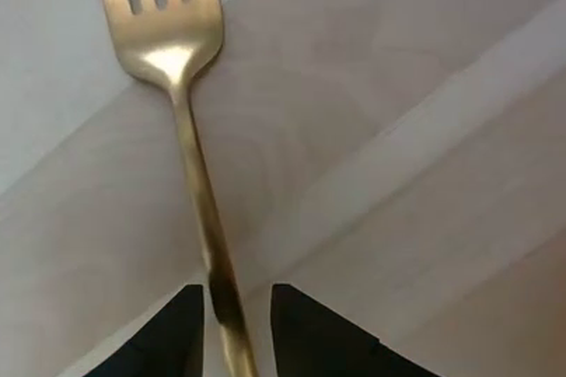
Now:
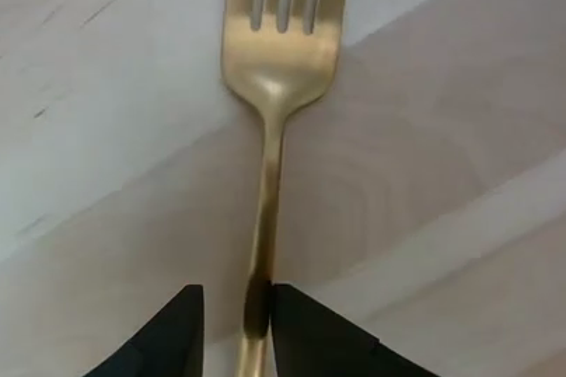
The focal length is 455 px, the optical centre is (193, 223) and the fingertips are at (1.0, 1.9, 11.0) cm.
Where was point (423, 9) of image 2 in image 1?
out of view
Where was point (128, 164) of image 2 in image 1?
[33, 148]
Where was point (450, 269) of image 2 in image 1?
[359, 213]
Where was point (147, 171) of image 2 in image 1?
[53, 150]
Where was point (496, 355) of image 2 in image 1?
[414, 297]
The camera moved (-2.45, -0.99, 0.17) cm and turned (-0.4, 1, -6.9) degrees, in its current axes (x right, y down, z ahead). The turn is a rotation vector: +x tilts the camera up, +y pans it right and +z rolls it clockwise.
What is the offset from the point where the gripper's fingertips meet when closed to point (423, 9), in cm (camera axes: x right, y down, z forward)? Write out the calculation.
In image 1: out of view, so can't triangulate
Depth by eye ≈ 10.4 cm
Right of the camera = (x - centre x) · depth / focal length = (423 - 193) · 10.4 / 455 = 5.3 cm
Down from the camera = (y - centre y) · depth / focal length = (9 - 223) · 10.4 / 455 = -4.9 cm
From the fingertips = (right, down, depth) - fingertips = (5.3, -4.9, 10.4) - (1.0, 1.9, 11.0) = (4.3, -6.8, -0.6) cm
Between the fingers? no
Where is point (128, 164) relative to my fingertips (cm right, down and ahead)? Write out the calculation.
In image 1: (33, 148)
Lens distortion: small
Corrected for the turn = (33, 148) rotated by (0.4, -1, 6.9) degrees = (34, 125)
Parallax in x = 34 - 128 = -94 px
Pixels from centre = 34 - 193 = -159 px
Depth = (focal length · move right - pixels from centre · move ahead) / parallax = (455 · (-2.45) - (-159) · 0.17) / (-94) = (-1114.75 - (-27.03)) / (-94) = -1087.72 / (-94) = 11.6 cm
Right of the camera = (x - centre x) · depth / focal length = (128 - 193) · 11.6 / 455 = -1.7 cm
Down from the camera = (y - centre y) · depth / focal length = (164 - 223) · 11.6 / 455 = -1.5 cm
From the fingertips = (right, down, depth) - fingertips = (-1.7, -1.5, 11.6) - (1.0, 1.9, 11.0) = (-2.7, -3.4, 0.6) cm
Between the fingers? no
